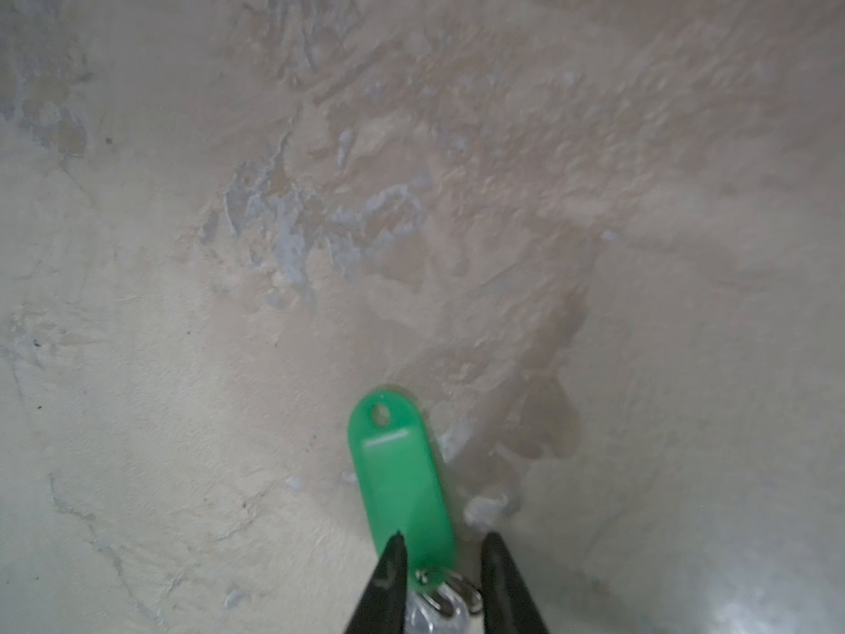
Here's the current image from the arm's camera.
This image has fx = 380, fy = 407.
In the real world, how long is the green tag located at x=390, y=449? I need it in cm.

4.5 cm

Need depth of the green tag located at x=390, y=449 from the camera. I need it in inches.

3.9 in

